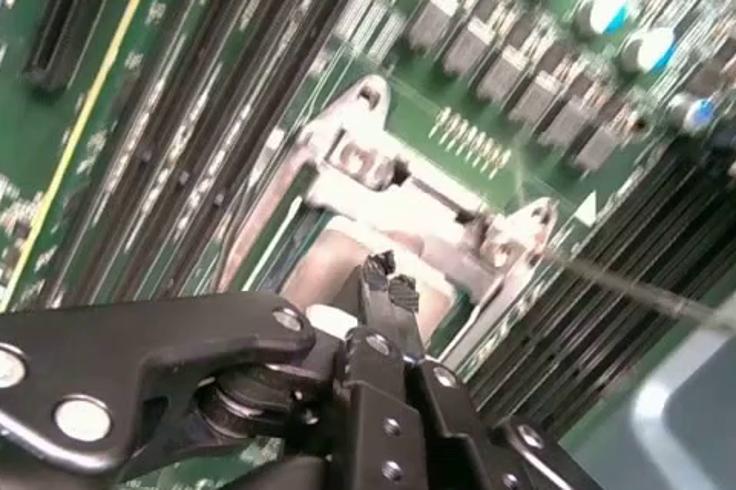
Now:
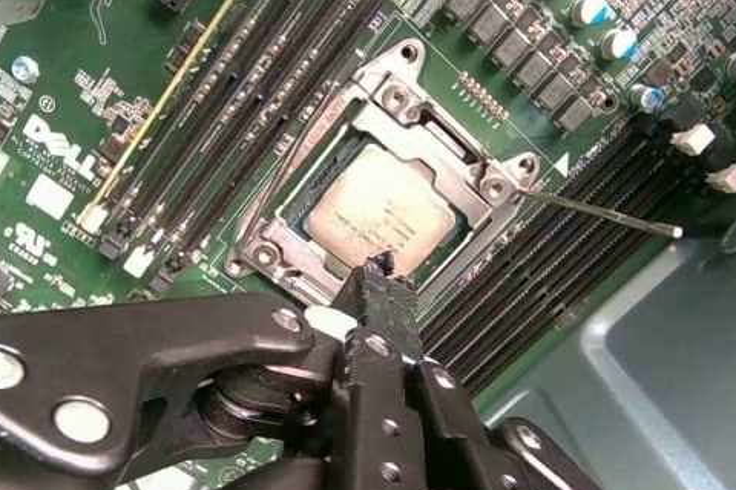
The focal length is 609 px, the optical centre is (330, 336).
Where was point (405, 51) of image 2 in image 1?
[363, 93]
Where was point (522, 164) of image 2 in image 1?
[535, 213]
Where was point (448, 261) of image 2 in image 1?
[454, 342]
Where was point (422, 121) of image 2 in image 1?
[397, 180]
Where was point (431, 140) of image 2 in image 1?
[412, 202]
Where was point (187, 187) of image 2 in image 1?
[117, 292]
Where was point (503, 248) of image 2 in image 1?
[521, 319]
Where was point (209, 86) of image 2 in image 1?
[120, 172]
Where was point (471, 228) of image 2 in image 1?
[477, 303]
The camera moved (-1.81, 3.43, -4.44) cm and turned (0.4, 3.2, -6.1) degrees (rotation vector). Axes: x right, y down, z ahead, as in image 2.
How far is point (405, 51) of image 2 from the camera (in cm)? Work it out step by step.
Same point in image 1: (363, 93)
Lens distortion: small
With the camera's turn undone = (363, 93) rotated by (-0.4, -3.2, 6.1) degrees = (354, 102)
Disparity in x = 354 - 405 = -51 px
Pixels from centre = 354 - 330 = 24 px
Depth = (focal length * move right - pixels from centre * move ahead) / disparity = (609 * (-1.81) - 24 * (-4.44)) / (-51) = (-1102.29 - (-106.56)) / (-51) = -995.73 / (-51) = 19.5 cm
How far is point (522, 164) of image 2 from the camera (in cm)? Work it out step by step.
Same point in image 1: (535, 213)
Lens distortion: small
With the camera's turn undone = (535, 213) rotated by (-0.4, -3.2, 6.1) degrees = (509, 240)
Disparity in y = 240 - 164 = 76 px
Pixels from centre = 240 - 336 = -96 px
Depth = (focal length * move down - pixels from centre * move ahead) / disparity = (609 * 3.43 - (-96) * (-4.44)) / 76 = (2088.87 - 426.24) / 76 = 1662.63 / 76 = 21.9 cm
